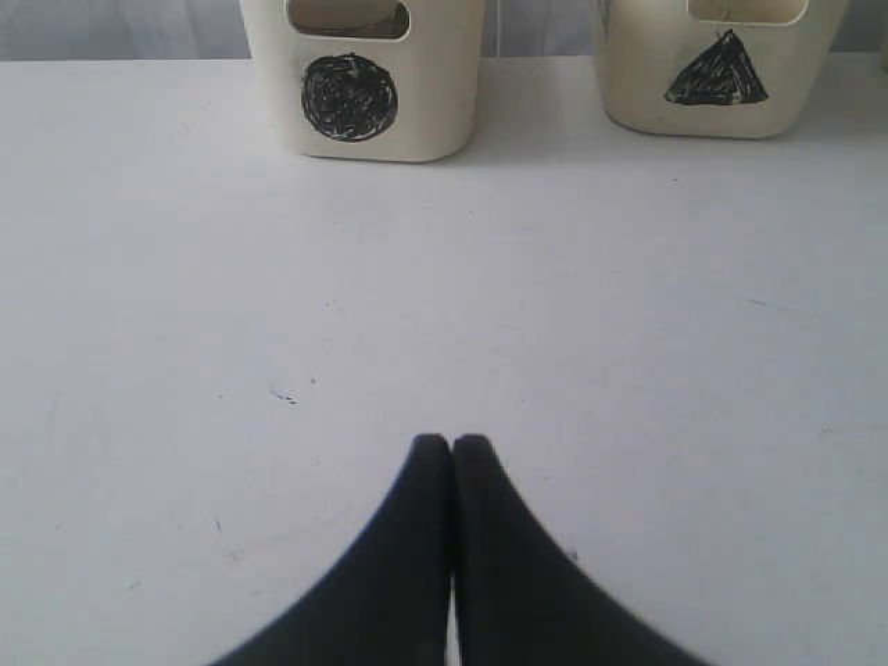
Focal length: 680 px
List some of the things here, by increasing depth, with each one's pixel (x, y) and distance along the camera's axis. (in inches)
- beige plastic bin: [361, 79], 17.9 in
- beige plastic bin: [734, 68], 18.9 in

